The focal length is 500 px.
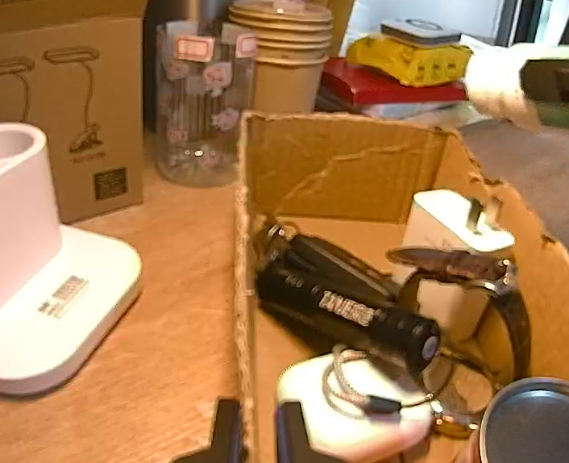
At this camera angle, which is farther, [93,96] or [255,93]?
[255,93]

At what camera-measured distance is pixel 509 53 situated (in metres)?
0.20

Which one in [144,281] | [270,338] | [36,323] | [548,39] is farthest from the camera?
[548,39]

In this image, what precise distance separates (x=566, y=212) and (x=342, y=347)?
0.30 m

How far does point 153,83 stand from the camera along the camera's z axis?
34.0cm

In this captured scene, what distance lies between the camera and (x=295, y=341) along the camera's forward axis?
212 mm

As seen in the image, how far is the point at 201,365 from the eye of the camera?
0.20 meters

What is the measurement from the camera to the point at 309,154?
281 millimetres

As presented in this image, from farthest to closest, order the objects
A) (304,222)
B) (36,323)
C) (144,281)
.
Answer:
(304,222) > (144,281) > (36,323)

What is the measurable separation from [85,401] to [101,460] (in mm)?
28

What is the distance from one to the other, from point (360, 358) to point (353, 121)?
0.15 meters

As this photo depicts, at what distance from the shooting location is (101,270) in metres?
0.22

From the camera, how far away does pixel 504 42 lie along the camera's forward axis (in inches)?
42.93

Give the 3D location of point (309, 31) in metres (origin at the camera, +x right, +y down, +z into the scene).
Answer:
(0.019, -0.138, 0.319)

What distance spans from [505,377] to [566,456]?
0.331ft

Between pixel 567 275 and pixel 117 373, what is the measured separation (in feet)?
0.60

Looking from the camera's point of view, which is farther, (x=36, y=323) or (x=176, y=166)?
(x=176, y=166)

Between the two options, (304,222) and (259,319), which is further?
(304,222)

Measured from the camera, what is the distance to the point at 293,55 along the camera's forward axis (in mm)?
326

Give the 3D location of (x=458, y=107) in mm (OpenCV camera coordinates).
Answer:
(200, -145, 532)

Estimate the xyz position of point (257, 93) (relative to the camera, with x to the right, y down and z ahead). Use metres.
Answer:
(-0.018, -0.098, 0.339)

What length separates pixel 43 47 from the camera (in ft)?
0.71

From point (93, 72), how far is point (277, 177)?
11.9 centimetres
